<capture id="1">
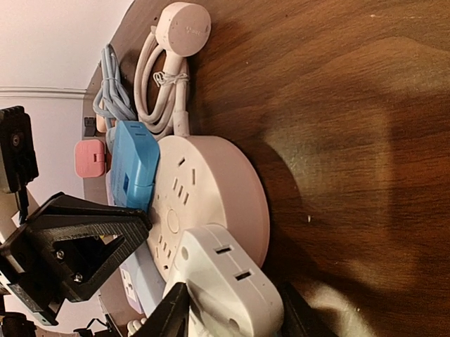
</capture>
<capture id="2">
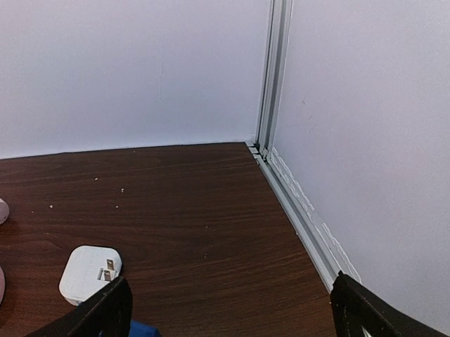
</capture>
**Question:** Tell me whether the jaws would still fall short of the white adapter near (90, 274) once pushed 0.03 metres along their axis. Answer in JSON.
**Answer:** {"answer": true}

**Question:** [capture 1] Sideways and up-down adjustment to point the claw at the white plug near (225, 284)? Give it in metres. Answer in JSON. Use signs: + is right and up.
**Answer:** {"right_m": -0.003, "up_m": 0.022}

